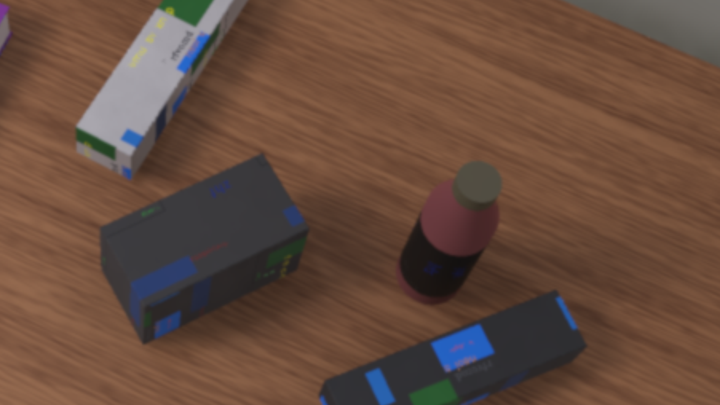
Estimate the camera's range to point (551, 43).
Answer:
Roughly 1.105 metres.
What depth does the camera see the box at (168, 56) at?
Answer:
Roughly 0.996 metres.
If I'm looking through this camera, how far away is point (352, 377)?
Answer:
Roughly 0.913 metres.
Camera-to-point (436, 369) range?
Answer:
Roughly 0.925 metres.
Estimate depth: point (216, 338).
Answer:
Roughly 0.947 metres.
